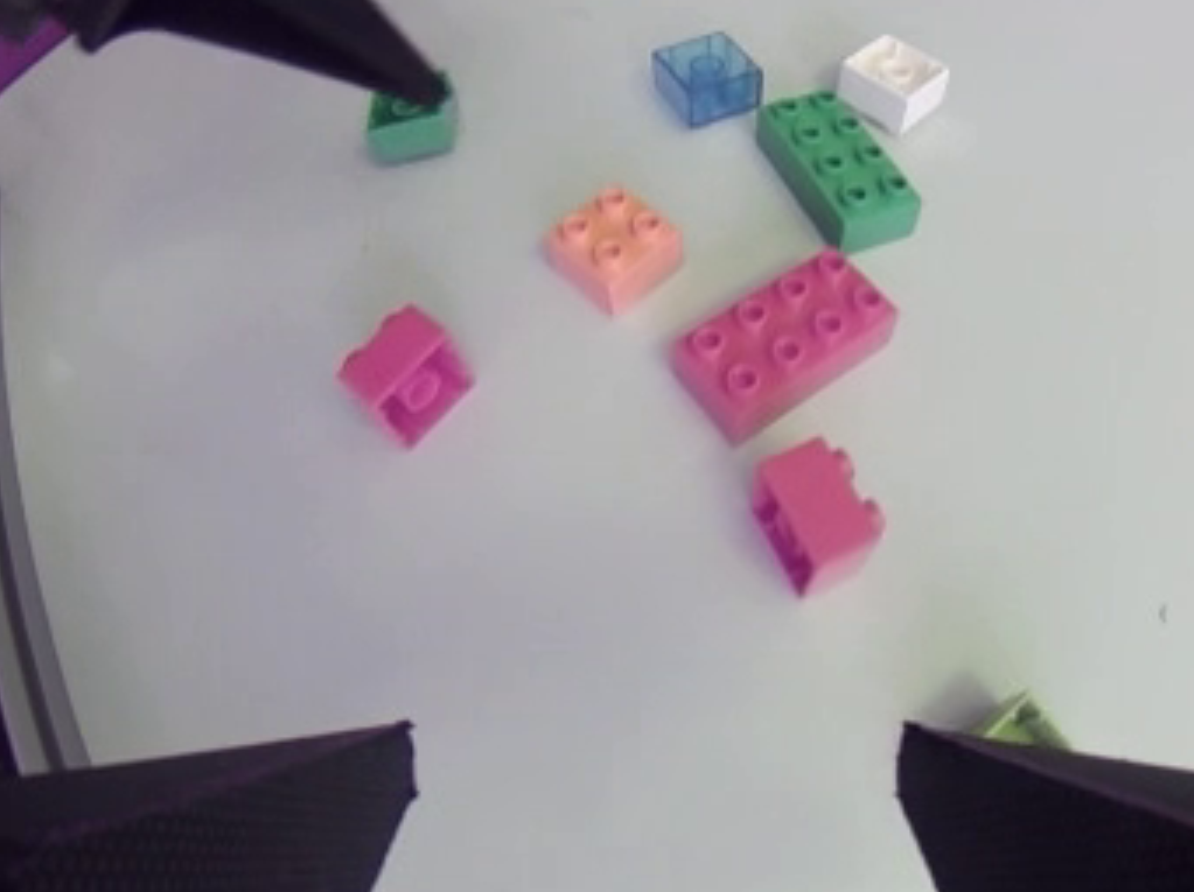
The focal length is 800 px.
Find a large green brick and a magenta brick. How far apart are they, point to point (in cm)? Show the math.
Large green brick: pixel (856, 194), depth: about 24.0 cm
Magenta brick: pixel (761, 355), depth: about 22.3 cm
Offset across the image: about 7.0 cm
Depth offset = 24.0 - 22.3 = 1.7 cm
Total distance = sqrt(offset across the image^2 + depth offset^2) = sqrt(7.0^2 + 1.7^2) = 7.2 cm
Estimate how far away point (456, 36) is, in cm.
30.7
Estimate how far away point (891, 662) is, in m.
0.213
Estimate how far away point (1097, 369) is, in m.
0.238
